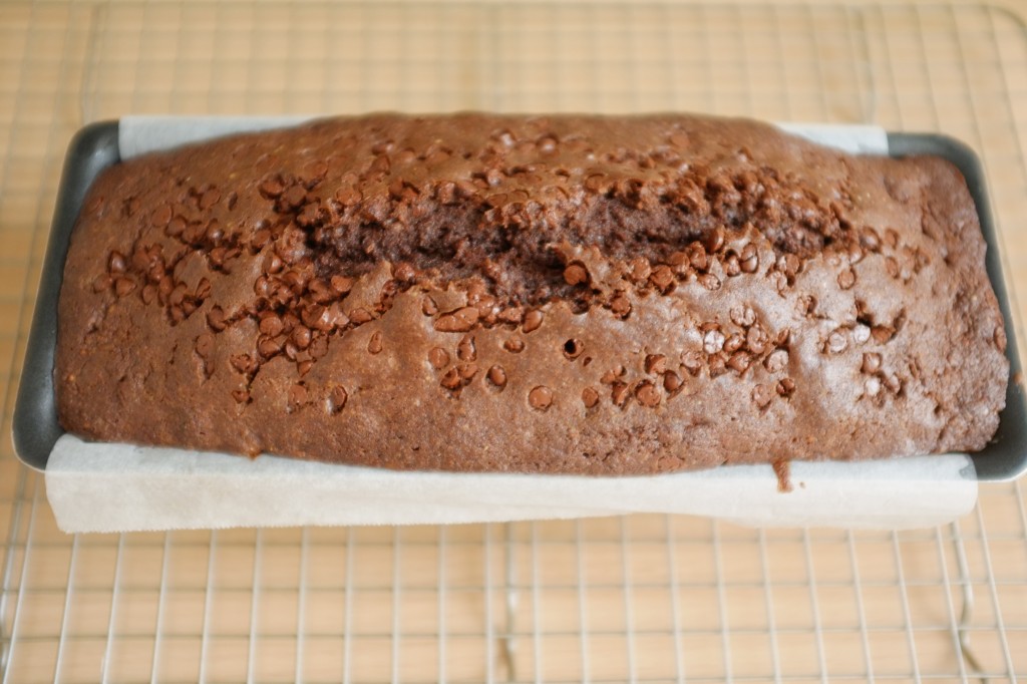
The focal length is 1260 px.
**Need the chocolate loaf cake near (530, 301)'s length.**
Approximately 26 cm

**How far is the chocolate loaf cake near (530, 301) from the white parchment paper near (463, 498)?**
Approximately 6 cm

